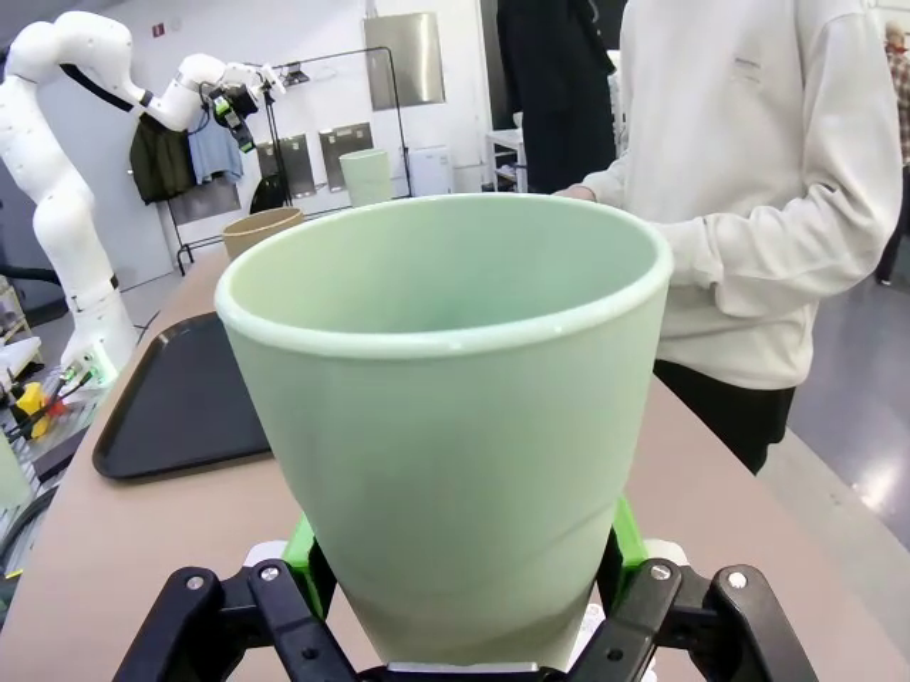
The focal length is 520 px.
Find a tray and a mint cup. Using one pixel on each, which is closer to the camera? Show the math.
Tray: at (185, 415), depth ≈ 47.9 cm
Mint cup: at (444, 354), depth ≈ 5.7 cm
Depths: 5.7 < 47.9
Closer: mint cup
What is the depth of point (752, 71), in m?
0.425
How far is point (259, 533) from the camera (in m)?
0.338
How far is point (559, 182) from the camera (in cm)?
221.2
